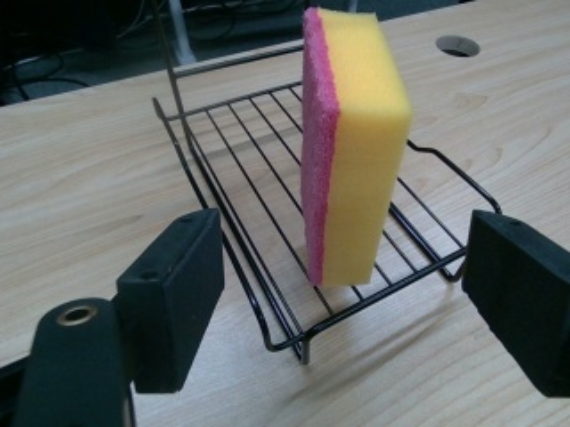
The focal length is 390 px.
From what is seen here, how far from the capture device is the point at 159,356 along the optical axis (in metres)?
0.072

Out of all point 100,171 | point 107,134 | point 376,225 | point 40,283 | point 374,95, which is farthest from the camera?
point 107,134

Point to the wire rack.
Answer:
[285, 294]

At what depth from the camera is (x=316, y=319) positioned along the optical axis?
0.740 feet

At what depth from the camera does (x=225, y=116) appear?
0.345 metres

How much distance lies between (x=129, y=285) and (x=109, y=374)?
1.8 centimetres

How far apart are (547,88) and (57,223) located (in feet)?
1.488

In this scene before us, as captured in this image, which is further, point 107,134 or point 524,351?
point 107,134

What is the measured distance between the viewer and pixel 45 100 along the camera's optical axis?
360mm

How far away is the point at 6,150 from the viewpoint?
1.044 feet

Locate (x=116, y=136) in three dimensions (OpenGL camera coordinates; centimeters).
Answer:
(-14.0, 6.5, -32.9)

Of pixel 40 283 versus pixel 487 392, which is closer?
pixel 487 392

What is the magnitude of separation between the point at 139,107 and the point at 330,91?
11.13 inches

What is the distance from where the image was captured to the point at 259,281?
241mm

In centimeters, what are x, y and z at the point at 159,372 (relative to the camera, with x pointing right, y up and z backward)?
(-2.3, -3.0, -7.3)

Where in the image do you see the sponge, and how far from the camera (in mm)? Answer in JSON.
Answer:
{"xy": [353, 145], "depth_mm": 123}

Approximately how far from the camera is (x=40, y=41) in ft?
5.440

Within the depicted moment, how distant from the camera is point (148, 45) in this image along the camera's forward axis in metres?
1.721

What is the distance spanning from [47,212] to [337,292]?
8.18 inches
